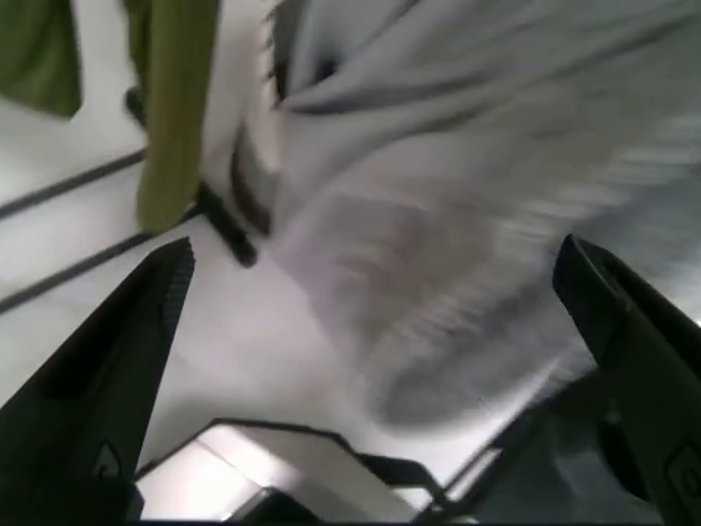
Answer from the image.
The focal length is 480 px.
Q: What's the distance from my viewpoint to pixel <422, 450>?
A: It's roughly 887 mm from the lens.
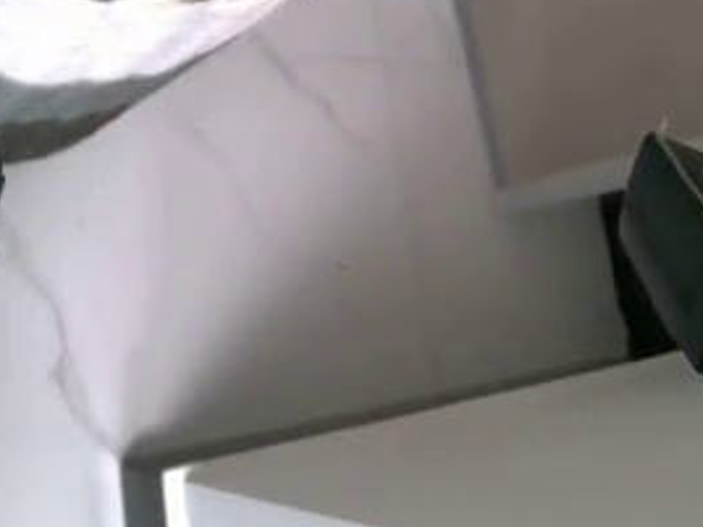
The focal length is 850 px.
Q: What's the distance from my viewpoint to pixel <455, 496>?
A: It's roughly 565 mm from the lens.
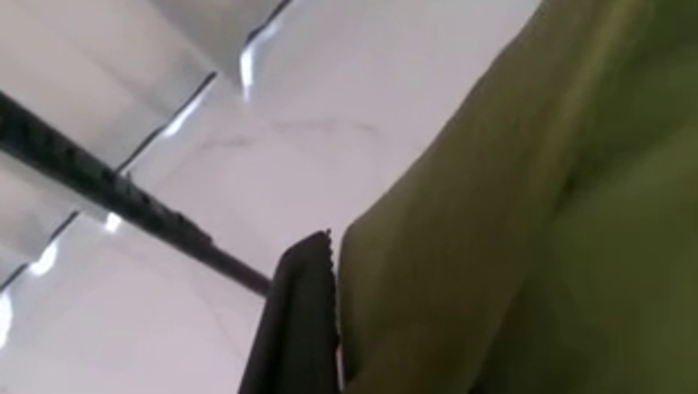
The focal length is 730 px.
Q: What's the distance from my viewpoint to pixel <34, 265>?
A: It's roughly 1578 mm from the lens.
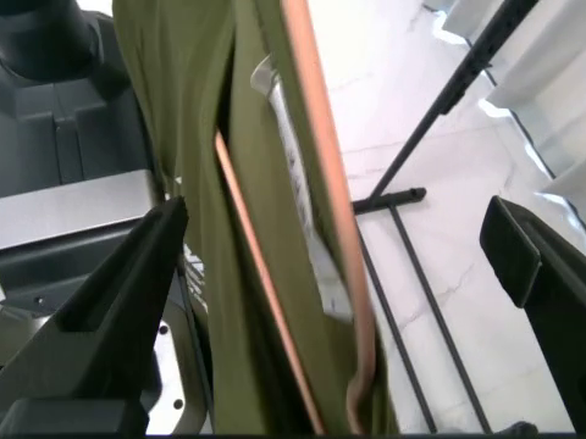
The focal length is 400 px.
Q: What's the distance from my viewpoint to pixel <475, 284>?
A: It's roughly 1170 mm from the lens.
